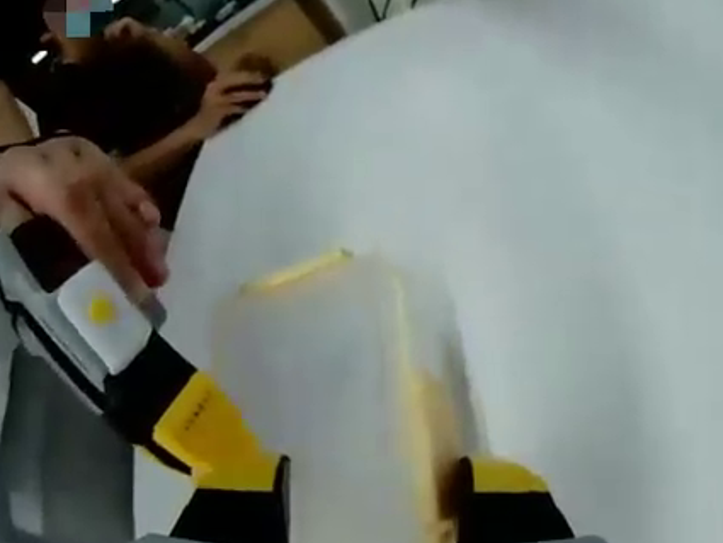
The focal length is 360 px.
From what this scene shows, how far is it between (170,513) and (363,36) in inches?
24.01

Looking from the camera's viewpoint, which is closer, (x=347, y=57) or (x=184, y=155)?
(x=347, y=57)

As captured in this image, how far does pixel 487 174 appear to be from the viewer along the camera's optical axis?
0.226 meters

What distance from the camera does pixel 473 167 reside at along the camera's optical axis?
0.769ft

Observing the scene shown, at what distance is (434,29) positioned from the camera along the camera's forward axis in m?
0.362

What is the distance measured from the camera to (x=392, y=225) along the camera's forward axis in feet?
0.801

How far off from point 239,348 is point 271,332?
3.4cm

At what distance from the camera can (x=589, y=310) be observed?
15.6 centimetres

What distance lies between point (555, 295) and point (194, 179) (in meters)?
0.476

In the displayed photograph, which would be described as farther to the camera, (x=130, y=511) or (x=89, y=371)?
(x=130, y=511)

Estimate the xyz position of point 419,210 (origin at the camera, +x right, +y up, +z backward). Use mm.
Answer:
(39, 42, -239)

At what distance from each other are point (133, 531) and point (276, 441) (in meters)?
0.250

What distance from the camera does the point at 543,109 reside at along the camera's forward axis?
0.229 m

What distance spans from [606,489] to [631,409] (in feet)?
0.129

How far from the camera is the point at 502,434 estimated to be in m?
0.151

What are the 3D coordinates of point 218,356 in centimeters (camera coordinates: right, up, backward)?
(-11.7, -6.8, -27.2)

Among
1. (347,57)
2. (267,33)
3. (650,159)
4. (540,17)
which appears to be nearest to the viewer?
(650,159)

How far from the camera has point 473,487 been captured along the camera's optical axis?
80mm

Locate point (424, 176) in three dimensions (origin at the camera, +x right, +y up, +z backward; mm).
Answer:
(45, 69, -252)

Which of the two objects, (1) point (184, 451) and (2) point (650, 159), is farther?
(2) point (650, 159)

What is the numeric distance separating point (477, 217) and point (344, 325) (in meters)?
0.108

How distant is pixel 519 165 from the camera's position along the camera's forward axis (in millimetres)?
217

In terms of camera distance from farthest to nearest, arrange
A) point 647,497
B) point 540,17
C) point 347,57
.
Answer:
point 347,57 > point 540,17 > point 647,497
